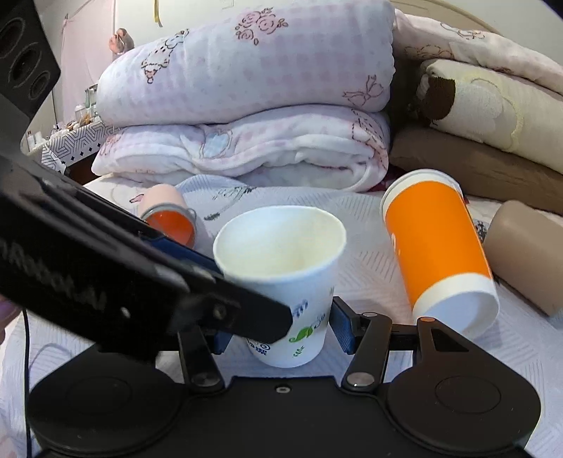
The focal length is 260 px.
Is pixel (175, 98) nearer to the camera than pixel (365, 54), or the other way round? pixel (365, 54)
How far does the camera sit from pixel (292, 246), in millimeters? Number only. 127
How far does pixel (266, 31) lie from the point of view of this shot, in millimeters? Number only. 280
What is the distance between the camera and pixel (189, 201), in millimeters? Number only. 378
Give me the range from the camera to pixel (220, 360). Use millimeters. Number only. 153
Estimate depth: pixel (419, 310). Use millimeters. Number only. 139
